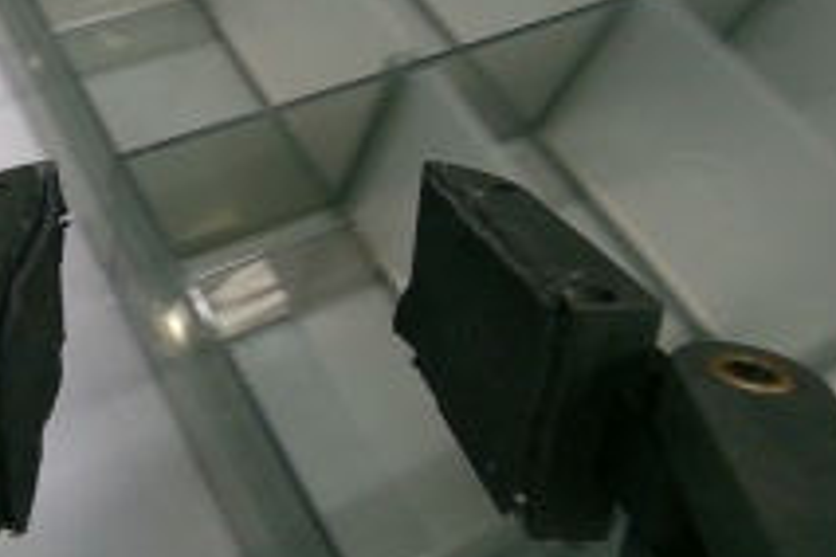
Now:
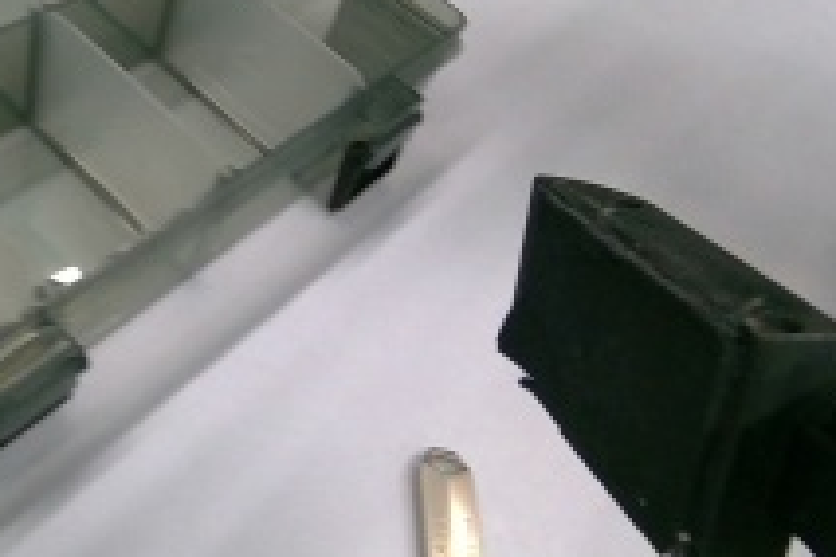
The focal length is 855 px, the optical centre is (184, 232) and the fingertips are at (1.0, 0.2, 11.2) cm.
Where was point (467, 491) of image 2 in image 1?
out of view
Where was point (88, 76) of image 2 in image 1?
[678, 87]
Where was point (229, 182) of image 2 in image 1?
out of view
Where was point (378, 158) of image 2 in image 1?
out of view
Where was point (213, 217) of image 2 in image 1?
out of view
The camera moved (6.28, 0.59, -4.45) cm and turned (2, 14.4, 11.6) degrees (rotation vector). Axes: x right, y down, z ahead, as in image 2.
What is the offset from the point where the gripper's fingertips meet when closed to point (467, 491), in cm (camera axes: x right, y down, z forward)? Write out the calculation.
In image 1: out of view, so can't triangulate
Depth ≈ 19.1 cm
Right of the camera = (x - centre x) × depth / focal length = (467 - 184) × 19.1 / 855 = 6.3 cm
Down from the camera = (y - centre y) × depth / focal length = (491 - 232) × 19.1 / 855 = 5.8 cm
Offset = (right, down, depth) - fingertips = (6.3, 5.8, 19.1) - (1.0, 0.2, 11.2) = (5.3, 5.6, 7.9) cm
Between the fingers? no
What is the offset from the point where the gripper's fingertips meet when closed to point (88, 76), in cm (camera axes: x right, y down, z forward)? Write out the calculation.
In image 1: (678, 87)
Lens distortion: small
With the camera's turn undone = (678, 87) rotated by (-2, -14.4, -11.6) degrees = (391, 64)
Shift in x = 391 - 88 = 303 px
Pixels from centre = 391 - 184 = 207 px
Depth = (focal length × move right - pixels from centre × move ahead) / shift = (855 × 6.28 - 207 × (-4.45)) / 303 = (5369.4 - (-921.15)) / 303 = 6290.55 / 303 = 20.8 cm
Right of the camera = (x - centre x) × depth / focal length = (88 - 184) × 20.8 / 855 = -2.3 cm
Down from the camera = (y - centre y) × depth / focal length = (76 - 232) × 20.8 / 855 = -3.8 cm
Offset = (right, down, depth) - fingertips = (-2.3, -3.8, 20.8) - (1.0, 0.2, 11.2) = (-3.3, -4.0, 9.6) cm
Between the fingers? no
